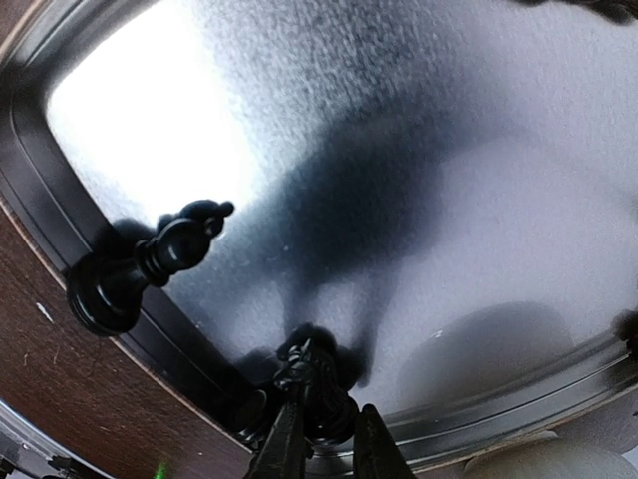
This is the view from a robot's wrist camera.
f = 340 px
camera to the spot at (498, 34) distance pls -> About 1.8 inches.
Depth to the spot at (223, 439), please. -> 4.9 inches.
Need depth of the spot at (56, 348) from the camera. -> The spot at (56, 348) sits about 3.9 inches away.
How much is the distance from the spot at (498, 34) to the spot at (218, 171)? -> Close to 2.2 inches.
How far off is the spot at (477, 355) from whoever took this picture? -> Depth: 3.5 inches.
Estimate depth: the spot at (202, 263). -> Its depth is about 2.8 inches.
Quick check: how far is the spot at (602, 275) from the spot at (202, 263)? -> Roughly 4.2 inches in a straight line.
Estimate the camera's range to the spot at (218, 171). -> 2.4 inches from the camera.
